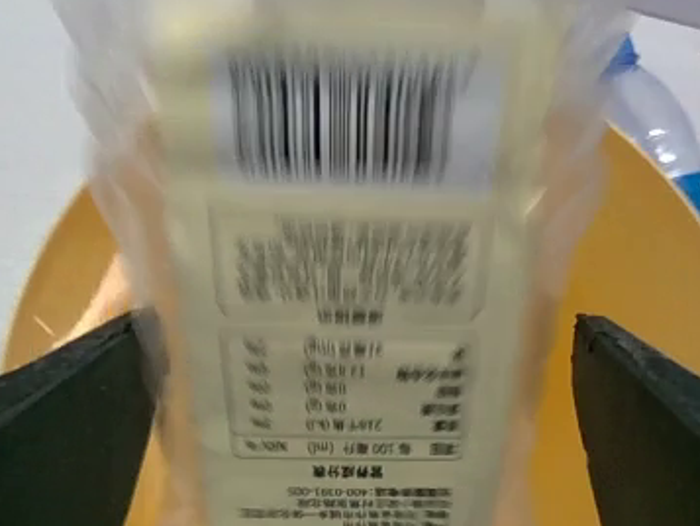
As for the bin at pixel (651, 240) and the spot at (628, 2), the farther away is the spot at (628, 2).
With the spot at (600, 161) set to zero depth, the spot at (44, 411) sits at -18.4 cm.
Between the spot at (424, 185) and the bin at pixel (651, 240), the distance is 19.6 cm.
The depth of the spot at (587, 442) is 13.9 cm.
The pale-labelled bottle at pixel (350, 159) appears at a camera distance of 10.8 cm.
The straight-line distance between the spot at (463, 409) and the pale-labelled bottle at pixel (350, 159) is 4.6 cm.
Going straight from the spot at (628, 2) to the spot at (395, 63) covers 52.6 cm.
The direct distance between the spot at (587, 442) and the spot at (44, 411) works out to 9.1 cm.
